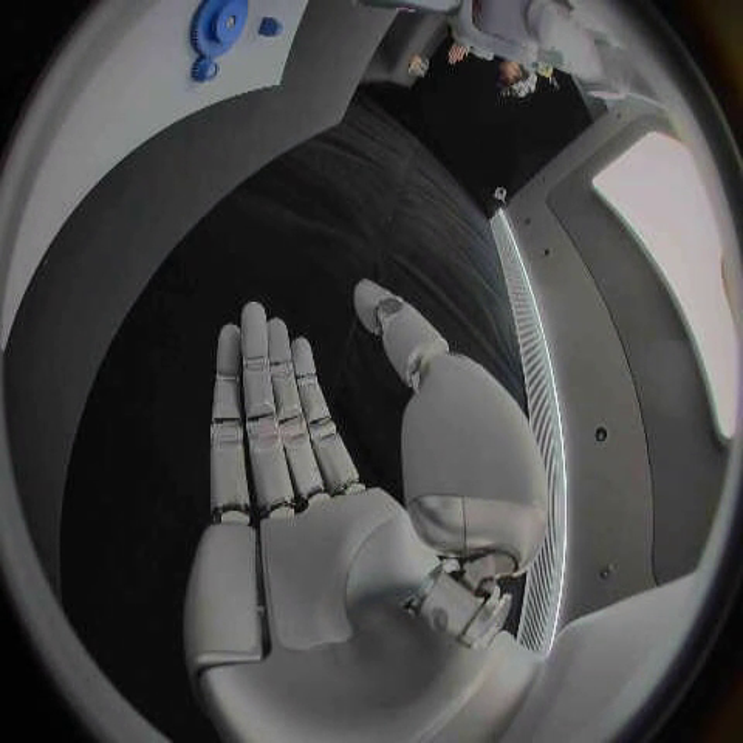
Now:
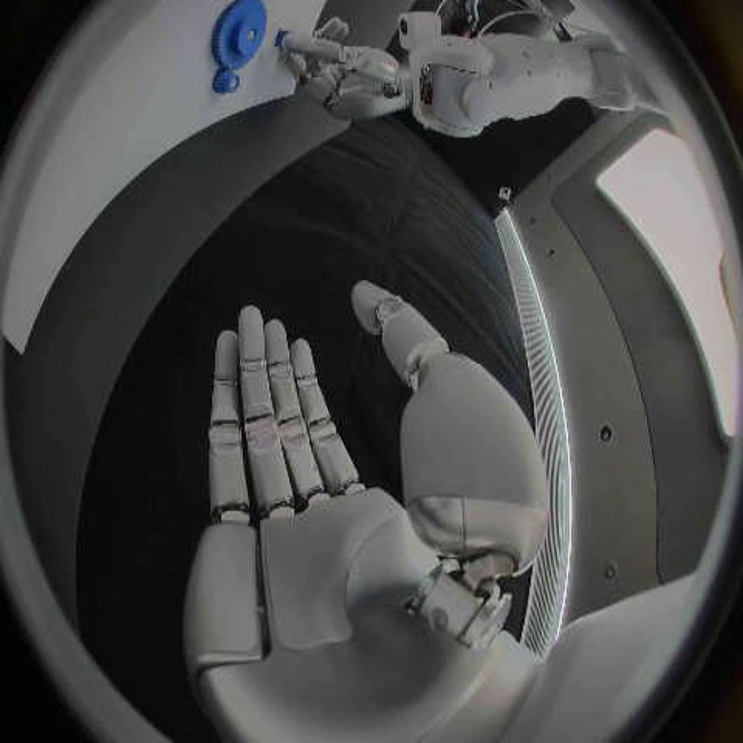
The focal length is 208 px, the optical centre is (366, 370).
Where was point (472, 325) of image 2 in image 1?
[467, 325]
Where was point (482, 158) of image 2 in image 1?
[478, 159]
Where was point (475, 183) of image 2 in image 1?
[471, 183]
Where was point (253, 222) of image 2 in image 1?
[244, 218]
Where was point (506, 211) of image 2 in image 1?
[502, 211]
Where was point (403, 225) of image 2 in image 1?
[397, 223]
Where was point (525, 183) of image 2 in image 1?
[521, 184]
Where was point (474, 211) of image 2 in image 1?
[469, 211]
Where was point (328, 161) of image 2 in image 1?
[323, 158]
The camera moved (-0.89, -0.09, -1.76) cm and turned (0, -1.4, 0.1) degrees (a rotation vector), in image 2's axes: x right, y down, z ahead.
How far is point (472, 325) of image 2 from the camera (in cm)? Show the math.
In image 1: (467, 325)
Lens distortion: too large to triangulate
Depth by eye ≈ 123.5 cm
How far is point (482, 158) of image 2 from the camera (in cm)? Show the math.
In image 1: (478, 159)
Lens distortion: too large to triangulate
Depth by eye ≈ 200.7 cm
